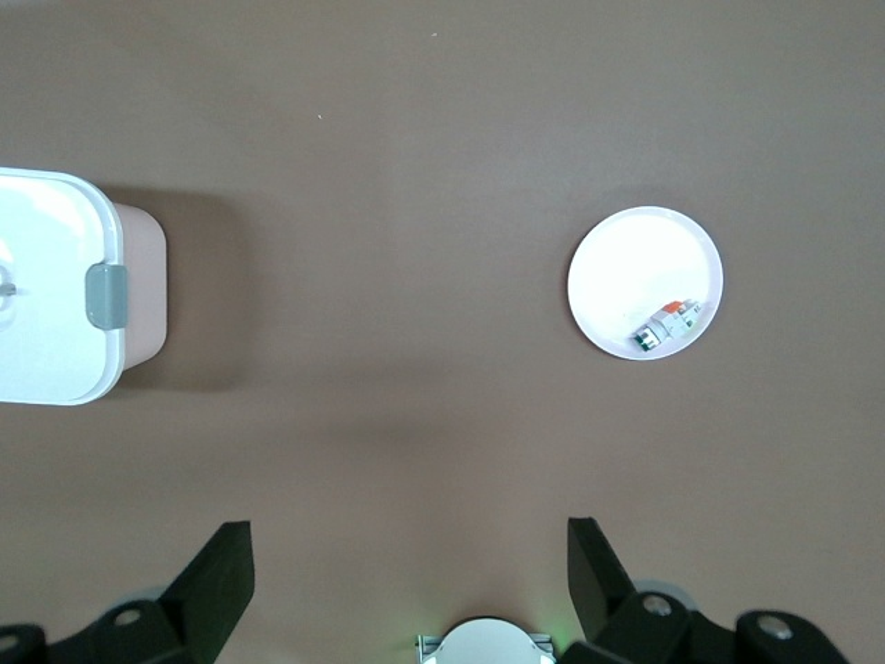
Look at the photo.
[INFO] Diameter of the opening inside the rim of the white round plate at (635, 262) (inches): 6.8
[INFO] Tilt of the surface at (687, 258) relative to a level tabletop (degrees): 1
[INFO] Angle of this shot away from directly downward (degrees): 9
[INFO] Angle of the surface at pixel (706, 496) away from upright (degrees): 90
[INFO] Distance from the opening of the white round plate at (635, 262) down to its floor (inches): 0.4
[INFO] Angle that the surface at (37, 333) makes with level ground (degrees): 1
